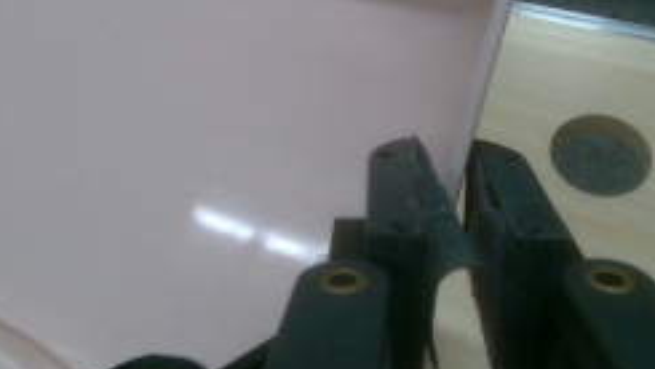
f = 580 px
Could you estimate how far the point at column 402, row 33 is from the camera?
16.1 centimeters
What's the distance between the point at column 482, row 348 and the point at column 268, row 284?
12.4 centimeters
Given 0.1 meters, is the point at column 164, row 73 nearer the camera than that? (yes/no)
no
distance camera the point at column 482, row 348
25.1 centimeters
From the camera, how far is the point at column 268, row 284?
17.1 centimeters
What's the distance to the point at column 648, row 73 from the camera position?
30.5 centimeters
